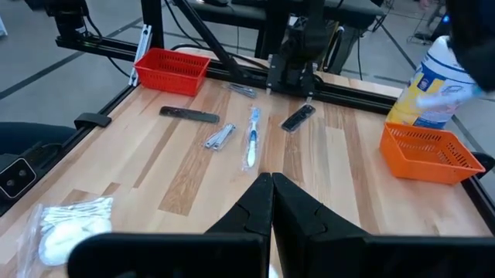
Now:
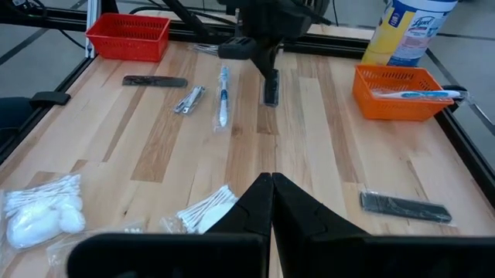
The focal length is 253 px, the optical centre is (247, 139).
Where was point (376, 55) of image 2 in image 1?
[403, 114]
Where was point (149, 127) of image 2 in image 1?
[180, 158]
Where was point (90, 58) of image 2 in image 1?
[132, 86]
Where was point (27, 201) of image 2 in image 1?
[62, 219]
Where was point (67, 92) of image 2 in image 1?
[109, 115]
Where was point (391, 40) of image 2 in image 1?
[419, 102]
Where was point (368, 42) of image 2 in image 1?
[395, 100]
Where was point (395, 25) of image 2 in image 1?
[424, 90]
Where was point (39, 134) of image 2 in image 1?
[79, 153]
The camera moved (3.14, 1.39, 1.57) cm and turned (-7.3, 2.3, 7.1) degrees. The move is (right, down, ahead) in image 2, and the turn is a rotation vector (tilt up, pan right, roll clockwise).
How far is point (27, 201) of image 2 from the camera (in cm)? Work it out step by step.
Same point in image 1: (62, 219)
Lens distortion: small
Corrected for the turn = (62, 219) rotated by (7.3, -2.3, -7.1) degrees = (63, 209)
Disparity in x = 63 − 27 = 36 px
Pixels from centre = 63 − 247 = -184 px
Depth = (focal length × move right − pixels from centre × move ahead) ÷ disparity = (253 × 3.14 − (-184) × 1.57) ÷ 36 = (794.42 − (-288.88)) ÷ 36 = 1083.3 ÷ 36 = 30.1 cm
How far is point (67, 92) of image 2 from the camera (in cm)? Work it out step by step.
Same point in image 1: (109, 115)
Lens distortion: small
Corrected for the turn = (109, 115) rotated by (7.3, -2.3, -7.1) degrees = (89, 100)
Disparity in x = 89 − 67 = 22 px
Pixels from centre = 89 − 247 = -158 px
Depth = (focal length × move right − pixels from centre × move ahead) ÷ disparity = (253 × 3.14 − (-158) × 1.57) ÷ 22 = (794.42 − (-248.06)) ÷ 22 = 1042.48 ÷ 22 = 47.4 cm
